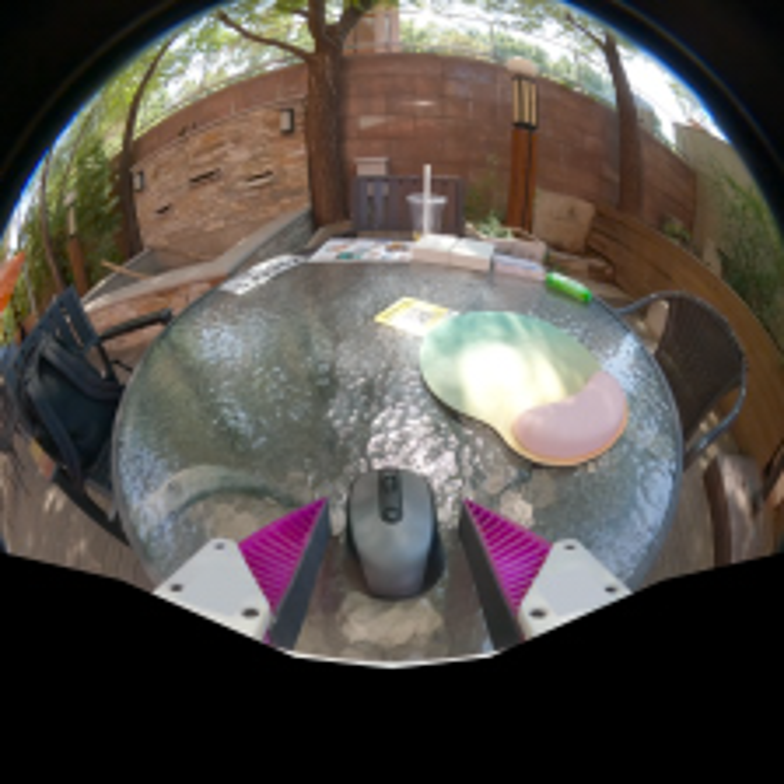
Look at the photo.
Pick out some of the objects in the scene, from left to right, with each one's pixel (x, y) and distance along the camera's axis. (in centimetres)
1. black chair: [379, 201]; 114.4 cm
2. gray computer mouse: [393, 537]; 16.1 cm
3. clear plastic cup: [414, 201]; 58.0 cm
4. yellow card: [418, 316]; 39.6 cm
5. white box: [435, 250]; 53.5 cm
6. white box: [470, 253]; 52.3 cm
7. green mouse pad: [530, 379]; 29.5 cm
8. green marker: [565, 285]; 47.0 cm

